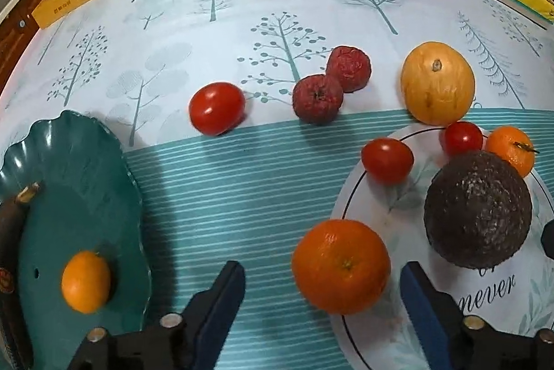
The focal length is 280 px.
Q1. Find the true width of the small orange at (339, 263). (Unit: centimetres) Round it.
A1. 4cm.

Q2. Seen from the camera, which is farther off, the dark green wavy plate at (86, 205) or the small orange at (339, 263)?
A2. The dark green wavy plate.

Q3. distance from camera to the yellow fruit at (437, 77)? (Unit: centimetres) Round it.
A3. 14cm.

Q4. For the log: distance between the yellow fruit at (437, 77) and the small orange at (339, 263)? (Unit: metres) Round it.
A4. 0.12m.

